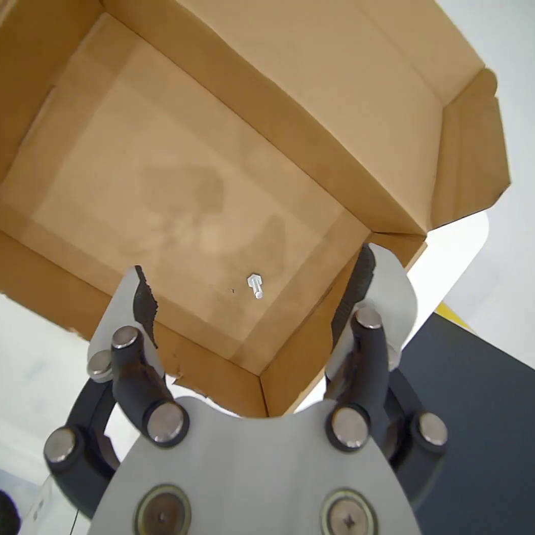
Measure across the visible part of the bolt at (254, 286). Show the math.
Real size ≈ 2.6 cm
Edge pixels: (254, 273), (255, 298)
Apparent size = √((255 − 254)² + (298 − 273)²) = 25 px
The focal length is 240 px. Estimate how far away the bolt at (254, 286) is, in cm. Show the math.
Depth = focal length × real size ÷ apparent size = 240 × 2.6 ÷ 25 = 25.0 cm
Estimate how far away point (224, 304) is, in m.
0.25
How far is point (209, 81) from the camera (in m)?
0.19
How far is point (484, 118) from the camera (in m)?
0.21
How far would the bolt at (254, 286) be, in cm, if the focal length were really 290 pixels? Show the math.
Depth = focal length × real size ÷ apparent size = 290 × 2.6 ÷ 25 = 30.2 cm
